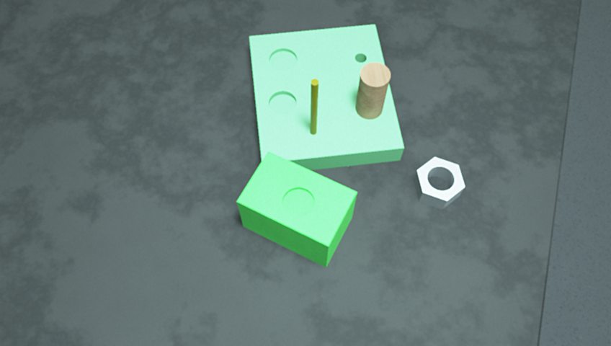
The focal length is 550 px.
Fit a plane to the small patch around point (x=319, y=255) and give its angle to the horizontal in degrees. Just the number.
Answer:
90
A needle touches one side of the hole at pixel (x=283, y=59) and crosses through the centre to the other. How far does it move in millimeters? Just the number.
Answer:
23
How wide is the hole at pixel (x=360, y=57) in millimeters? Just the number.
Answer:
10
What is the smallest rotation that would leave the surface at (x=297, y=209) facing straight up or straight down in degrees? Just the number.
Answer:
0
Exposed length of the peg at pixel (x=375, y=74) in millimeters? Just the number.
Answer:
44
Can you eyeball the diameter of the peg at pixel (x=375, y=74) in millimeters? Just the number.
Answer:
22
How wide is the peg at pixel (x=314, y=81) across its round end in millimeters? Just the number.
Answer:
6
